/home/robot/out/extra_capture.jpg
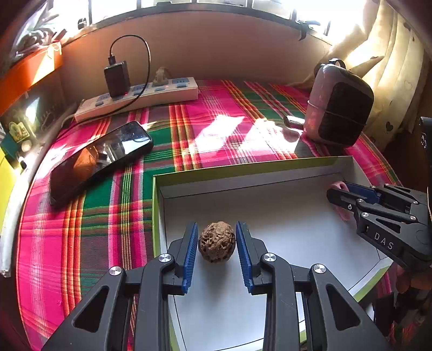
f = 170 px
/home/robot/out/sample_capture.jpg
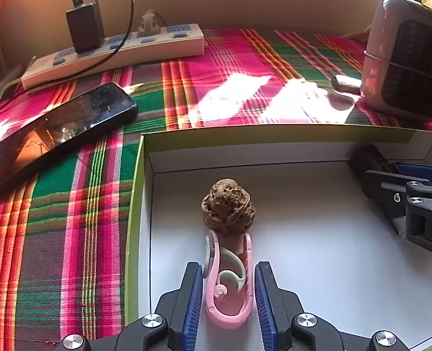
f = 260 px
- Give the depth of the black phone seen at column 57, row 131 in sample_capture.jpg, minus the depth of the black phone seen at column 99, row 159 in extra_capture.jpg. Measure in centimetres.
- 3.2cm
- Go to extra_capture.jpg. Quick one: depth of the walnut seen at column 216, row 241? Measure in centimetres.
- 10.6cm
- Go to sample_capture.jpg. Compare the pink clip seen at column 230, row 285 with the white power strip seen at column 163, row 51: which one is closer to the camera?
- The pink clip
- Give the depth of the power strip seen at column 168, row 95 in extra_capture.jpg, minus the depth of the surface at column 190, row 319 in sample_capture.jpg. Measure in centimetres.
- 18.1cm
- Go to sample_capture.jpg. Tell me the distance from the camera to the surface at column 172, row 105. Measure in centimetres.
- 23.2cm
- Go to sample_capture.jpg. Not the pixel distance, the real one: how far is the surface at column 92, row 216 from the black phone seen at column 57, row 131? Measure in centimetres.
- 9.8cm
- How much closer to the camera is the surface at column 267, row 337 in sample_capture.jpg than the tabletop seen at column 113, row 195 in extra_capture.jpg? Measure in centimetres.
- 8.1cm
